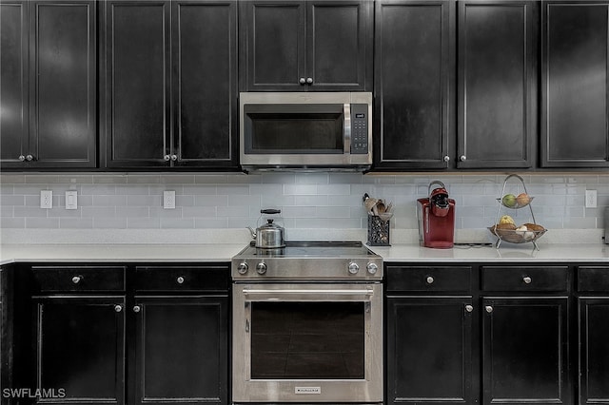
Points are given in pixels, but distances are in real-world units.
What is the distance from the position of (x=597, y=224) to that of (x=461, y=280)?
1.33m

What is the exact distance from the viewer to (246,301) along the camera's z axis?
2074mm

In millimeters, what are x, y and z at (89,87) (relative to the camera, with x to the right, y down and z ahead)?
(-1256, -671, 2371)

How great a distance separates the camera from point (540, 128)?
2.38m

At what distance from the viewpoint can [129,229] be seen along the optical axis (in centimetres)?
274

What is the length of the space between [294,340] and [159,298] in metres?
0.74

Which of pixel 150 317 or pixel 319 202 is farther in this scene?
pixel 319 202

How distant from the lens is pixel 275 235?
95.0 inches

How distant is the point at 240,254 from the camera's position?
2209 mm

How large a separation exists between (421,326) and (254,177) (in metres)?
1.41

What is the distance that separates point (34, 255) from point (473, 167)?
2.52 meters

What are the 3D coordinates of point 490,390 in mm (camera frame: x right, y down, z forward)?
(956, 966, 2082)

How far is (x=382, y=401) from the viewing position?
82.4 inches

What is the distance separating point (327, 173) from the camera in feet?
8.97

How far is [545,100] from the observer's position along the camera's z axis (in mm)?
2357

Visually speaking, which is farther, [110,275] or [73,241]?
[73,241]

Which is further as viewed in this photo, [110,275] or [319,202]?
[319,202]

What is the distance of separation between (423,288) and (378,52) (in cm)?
137

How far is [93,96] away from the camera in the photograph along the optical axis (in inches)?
93.4

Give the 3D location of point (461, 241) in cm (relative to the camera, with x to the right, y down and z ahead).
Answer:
(106, 27, 273)

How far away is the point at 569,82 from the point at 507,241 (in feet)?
3.26
